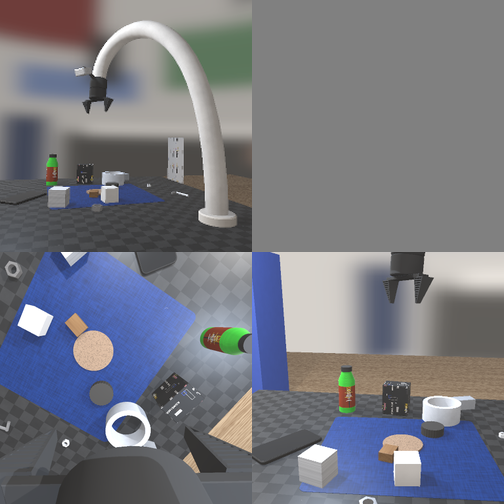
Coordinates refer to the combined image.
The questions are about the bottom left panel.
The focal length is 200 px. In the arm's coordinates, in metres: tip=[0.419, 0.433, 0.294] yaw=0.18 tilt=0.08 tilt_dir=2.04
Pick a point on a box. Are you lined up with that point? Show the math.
Box: pixel (177, 397)
Where the gripper would land: (113, 360)
Error right in the image ≈ 0.118 m
Error up in the image ≈ -0.057 m
Image right, in the arm's axes = (cos(yaw), sin(yaw)) = (cos(0.18), sin(0.18)) = (0.984, 0.179)
Image up, in the arm's axes = (-sin(yaw), cos(yaw)) = (-0.179, 0.984)
Move = error right × image right + error up × image up = 0.118 × (0.984, 0.179) + (-0.057) × (-0.179, 0.984) = (0.126, -0.035) m
Target = tip + move = (0.419, 0.433) + (0.126, -0.035) = (0.545, 0.398) m
Length of the move = √(0.126² + (-0.035)²) = 0.131 m
Lined up (within 0.02 m)? 0.131 ≥ 0.02, so no
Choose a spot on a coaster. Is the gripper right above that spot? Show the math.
Coaster: pixel (93, 350)
Where the gripper would land: (113, 360)
Error right in the image ≈ -0.043 m
Error up in the image ≈ 0.023 m
Image right, in the arm's axes = (cos(yaw), sin(yaw)) = (cos(0.18), sin(0.18)) = (0.984, 0.179)
Image up, in the arm's axes = (-sin(yaw), cos(yaw)) = (-0.179, 0.984)
Move = error right × image right + error up × image up = -0.043 × (0.984, 0.179) + 0.023 × (-0.179, 0.984) = (-0.046, 0.015) m
Target = tip + move = (0.419, 0.433) + (-0.046, 0.015) = (0.373, 0.448) m
Length of the move = √((-0.046)² + 0.015²) = 0.048 m
Lined up (within 0.02 m)? 0.048 ≥ 0.02, so no
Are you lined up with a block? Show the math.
Block: pixel (76, 325)
Where the gripper would land: (113, 360)
Error right in the image ≈ -0.073 m
Error up in the image ≈ 0.077 m
Image right, in the arm's axes = (cos(yaw), sin(yaw)) = (cos(0.18), sin(0.18)) = (0.984, 0.179)
Image up, in the arm's axes = (-sin(yaw), cos(yaw)) = (-0.179, 0.984)
Move = error right × image right + error up × image up = -0.073 × (0.984, 0.179) + 0.077 × (-0.179, 0.984) = (-0.086, 0.063) m
Target = tip + move = (0.419, 0.433) + (-0.086, 0.063) = (0.333, 0.496) m
Length of the move = √((-0.086)² + 0.063²) = 0.107 m
Lined up (within 0.02 m)? 0.107 ≥ 0.02, so no
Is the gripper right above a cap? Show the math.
Cap: pixel (101, 393)
Where the gripper would land: (113, 360)
Error right in the image ≈ -0.027 m
Error up in the image ≈ -0.070 m
Image right, in the arm's axes = (cos(yaw), sin(yaw)) = (cos(0.18), sin(0.18)) = (0.984, 0.179)
Image up, in the arm's axes = (-sin(yaw), cos(yaw)) = (-0.179, 0.984)
Move = error right × image right + error up × image up = -0.027 × (0.984, 0.179) + (-0.070) × (-0.179, 0.984) = (-0.014, -0.074) m
Target = tip + move = (0.419, 0.433) + (-0.014, -0.074) = (0.405, 0.359) m
Length of the move = √((-0.014)² + (-0.074)²) = 0.075 m
Lined up (within 0.02 m)? 0.075 ≥ 0.02, so no
